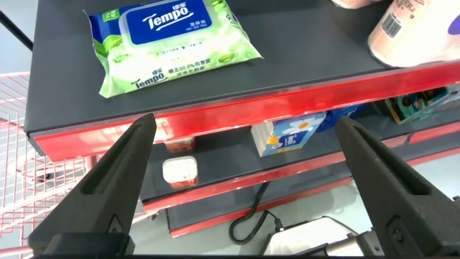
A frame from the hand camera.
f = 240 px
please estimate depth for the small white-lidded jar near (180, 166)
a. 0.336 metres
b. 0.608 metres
b

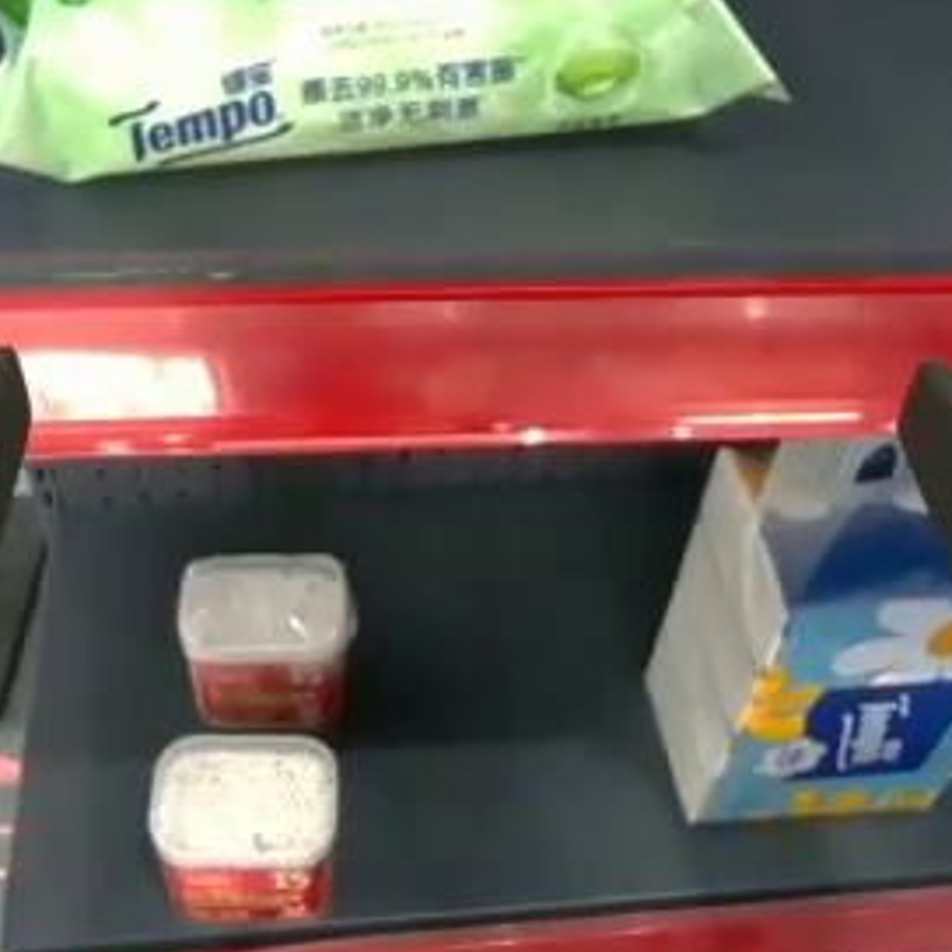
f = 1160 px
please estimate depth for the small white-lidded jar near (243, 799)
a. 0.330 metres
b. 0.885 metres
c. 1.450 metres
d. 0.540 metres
d

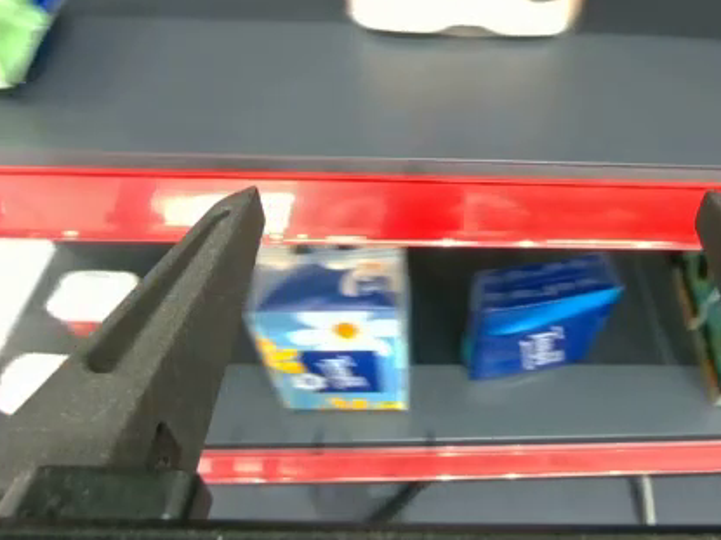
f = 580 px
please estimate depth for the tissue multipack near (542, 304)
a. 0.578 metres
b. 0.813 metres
a

